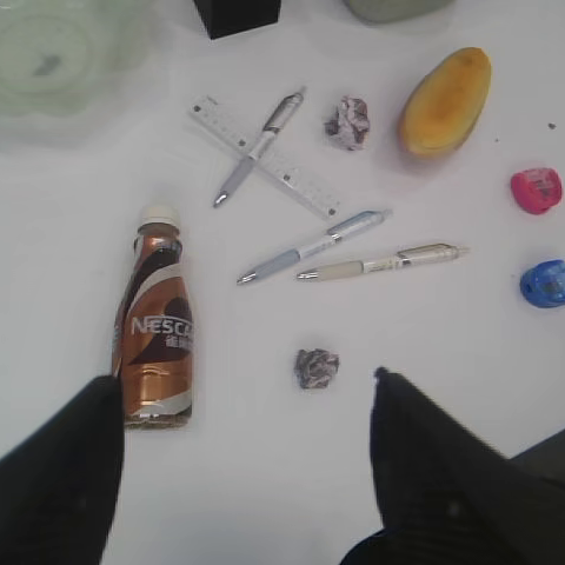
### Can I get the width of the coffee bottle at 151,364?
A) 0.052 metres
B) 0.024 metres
A

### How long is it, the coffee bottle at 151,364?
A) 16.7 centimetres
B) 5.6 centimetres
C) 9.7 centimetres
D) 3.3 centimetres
A

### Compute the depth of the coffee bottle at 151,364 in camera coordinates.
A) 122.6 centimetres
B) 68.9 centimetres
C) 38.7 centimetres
C

